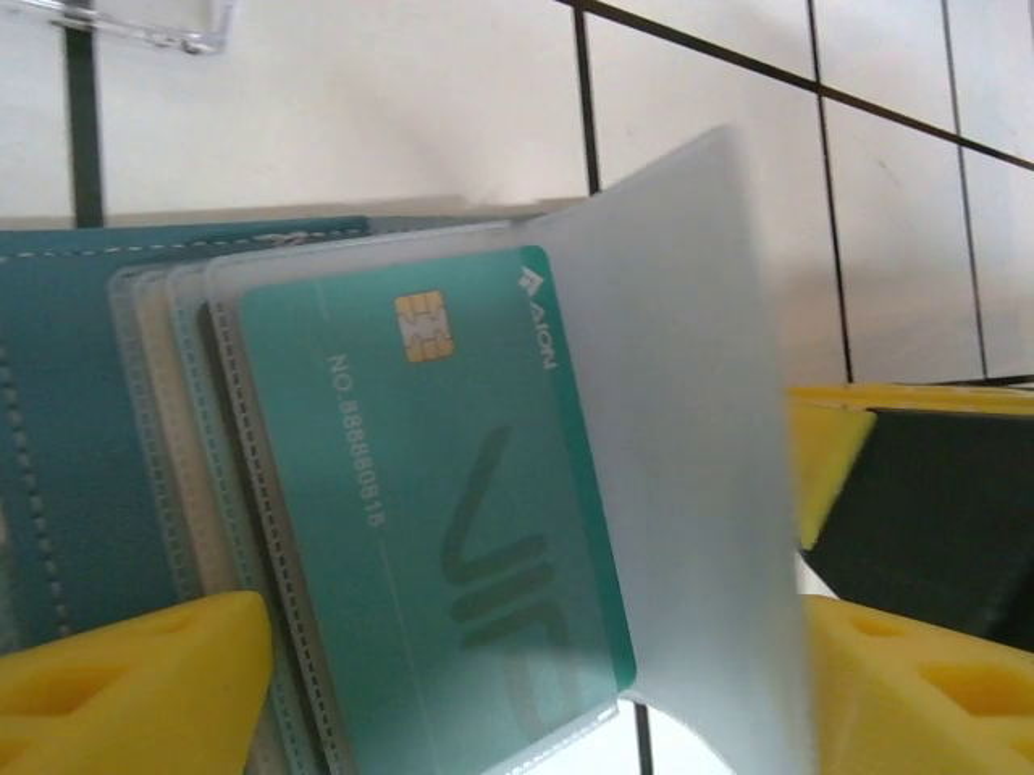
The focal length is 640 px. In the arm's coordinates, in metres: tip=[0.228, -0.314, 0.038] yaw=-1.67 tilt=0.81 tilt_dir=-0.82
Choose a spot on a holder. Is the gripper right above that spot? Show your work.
Holder: pixel (437, 502)
Going straight down, the gripper lands at: (458, 600)
Gap right in the picture ≈ -0.005 m
Gap up in the picture ≈ 0.017 m
Picture right, in the arm's axes = (cos(yaw), sin(yaw)) = (cos(-1.67), sin(-1.67)) = (-0.099, -0.995)
Picture up, in the arm's axes = (-sin(yaw), cos(yaw)) = (0.995, -0.099)
Move = gap right · picture right + gap up · picture up = -0.005 · (-0.099, -0.995) + 0.017 · (0.995, -0.099) = (0.017, 0.003) m
New position = tip + move = (0.228, -0.314) + (0.017, 0.003) = (0.245, -0.311) m
Distance to move = √(0.017² + 0.003²) = 0.017 m
Lined up (within 0.02 m)? 0.017 < 0.02, so yes
